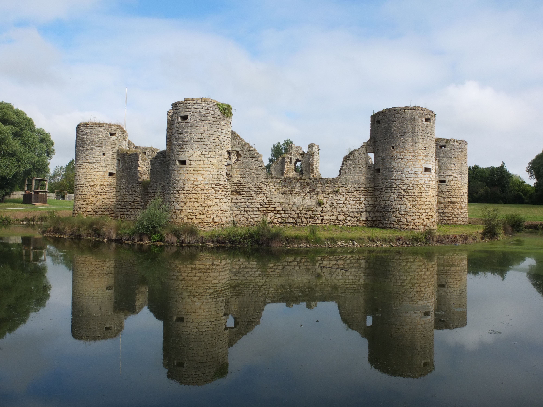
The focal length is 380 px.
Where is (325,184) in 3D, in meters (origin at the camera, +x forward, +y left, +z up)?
(19.83, -2.78, 0.97)

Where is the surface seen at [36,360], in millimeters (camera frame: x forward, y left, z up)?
(5293, 3236, -2159)

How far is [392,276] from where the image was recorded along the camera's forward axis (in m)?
10.5

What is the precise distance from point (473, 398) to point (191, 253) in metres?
10.9

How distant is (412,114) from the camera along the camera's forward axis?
18734 millimetres

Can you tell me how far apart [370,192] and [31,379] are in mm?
17409

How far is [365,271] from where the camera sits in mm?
11094

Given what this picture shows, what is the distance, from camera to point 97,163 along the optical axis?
74.2ft

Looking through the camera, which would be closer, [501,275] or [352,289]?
[352,289]

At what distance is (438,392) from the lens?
15.2 ft

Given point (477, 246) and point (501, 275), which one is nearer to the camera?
point (501, 275)

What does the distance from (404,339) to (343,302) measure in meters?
2.06

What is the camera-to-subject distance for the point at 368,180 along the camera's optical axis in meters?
20.0

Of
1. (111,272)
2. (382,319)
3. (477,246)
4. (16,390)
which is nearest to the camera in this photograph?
(16,390)

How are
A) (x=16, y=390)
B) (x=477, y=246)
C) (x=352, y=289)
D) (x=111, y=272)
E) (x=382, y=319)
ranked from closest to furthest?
(x=16, y=390), (x=382, y=319), (x=352, y=289), (x=111, y=272), (x=477, y=246)

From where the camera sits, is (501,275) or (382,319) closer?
(382,319)

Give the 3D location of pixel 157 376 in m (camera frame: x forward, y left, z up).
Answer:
(4.94, 1.46, -2.22)

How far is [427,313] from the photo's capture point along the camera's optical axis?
756 centimetres

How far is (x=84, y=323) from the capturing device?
6918mm

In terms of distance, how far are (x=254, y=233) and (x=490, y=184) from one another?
1980 inches

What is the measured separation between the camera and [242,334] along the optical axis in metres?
6.44

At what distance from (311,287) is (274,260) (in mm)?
3696

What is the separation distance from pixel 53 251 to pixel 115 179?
917 cm
